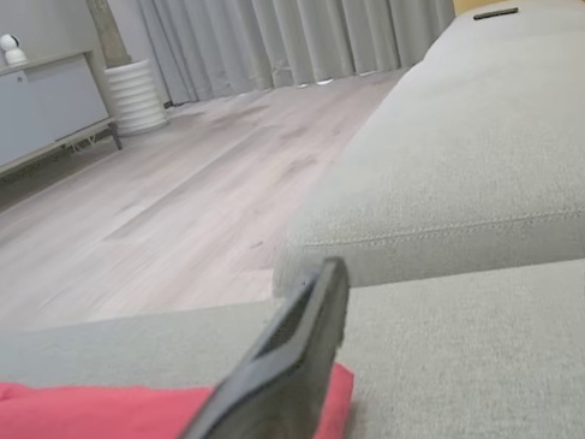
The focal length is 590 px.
**In this image, is the spot at pixel (415, 93) over 2m away from the camera?**
No

**In this image, is the spot at pixel (463, 152) over 0.4m away from the camera?**
Yes

**In this image, is the spot at pixel (292, 162) over 4.5m away from the camera?**
No

**In this image, is the spot at pixel (67, 36) over 2m away from the camera?**
Yes

**In this image, is the spot at pixel (243, 219) over 1.1m away from the camera?**
Yes

**In this image, is the spot at pixel (473, 37) over 0.8m away from the camera?**
Yes

**Range to the spot at pixel (3, 77)? Report lengths in meters.**
2.70m

